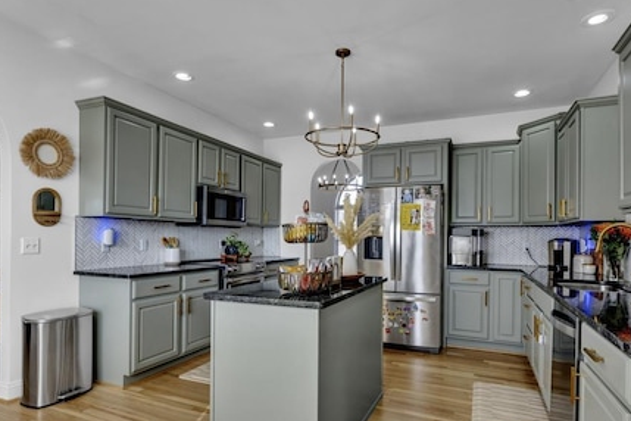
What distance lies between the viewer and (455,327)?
172 inches

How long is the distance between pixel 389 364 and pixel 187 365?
1908 millimetres

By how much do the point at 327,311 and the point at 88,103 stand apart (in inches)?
109

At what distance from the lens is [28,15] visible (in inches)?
115

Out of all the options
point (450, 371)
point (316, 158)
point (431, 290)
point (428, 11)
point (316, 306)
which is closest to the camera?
point (316, 306)

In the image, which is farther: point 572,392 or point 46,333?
point 46,333

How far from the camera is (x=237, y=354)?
2008mm

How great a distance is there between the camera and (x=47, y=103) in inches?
128

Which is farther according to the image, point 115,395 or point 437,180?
point 437,180

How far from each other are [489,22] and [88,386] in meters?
3.98

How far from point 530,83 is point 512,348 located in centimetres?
267

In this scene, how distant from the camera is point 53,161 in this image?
3246mm

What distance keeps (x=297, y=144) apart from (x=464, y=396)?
4059 millimetres

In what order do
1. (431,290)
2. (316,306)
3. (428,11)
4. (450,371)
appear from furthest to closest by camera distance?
(431,290) → (450,371) → (428,11) → (316,306)

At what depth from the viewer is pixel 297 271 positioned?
81.8 inches

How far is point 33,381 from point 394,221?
349cm

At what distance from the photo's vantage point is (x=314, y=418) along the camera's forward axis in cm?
181

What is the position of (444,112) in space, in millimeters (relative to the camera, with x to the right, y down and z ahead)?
(1527, -1137, 4775)

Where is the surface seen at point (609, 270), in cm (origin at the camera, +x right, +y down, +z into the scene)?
(235, 48, 314)

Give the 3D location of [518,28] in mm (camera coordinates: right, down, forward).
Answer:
(1441, -1278, 2904)

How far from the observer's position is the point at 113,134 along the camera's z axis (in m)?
3.39

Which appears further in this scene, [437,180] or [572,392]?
[437,180]

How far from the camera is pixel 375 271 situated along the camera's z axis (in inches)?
178
